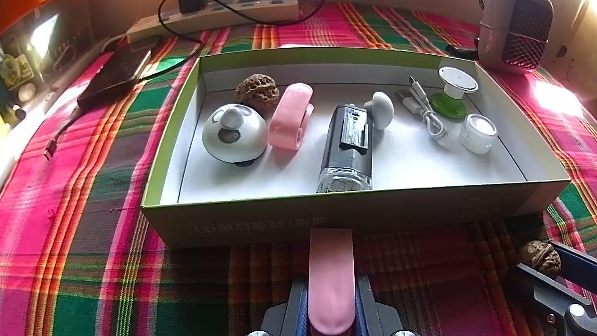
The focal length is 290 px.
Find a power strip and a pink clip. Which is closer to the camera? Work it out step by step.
Power strip: pixel (280, 7), depth ≈ 32.4 cm
Pink clip: pixel (291, 116), depth ≈ 16.4 cm
Compare the depths: 16.4 < 32.4
Answer: pink clip
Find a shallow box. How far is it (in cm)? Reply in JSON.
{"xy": [188, 214], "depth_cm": 11.2}
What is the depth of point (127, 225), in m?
0.141
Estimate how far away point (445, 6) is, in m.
0.438
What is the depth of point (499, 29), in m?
0.254
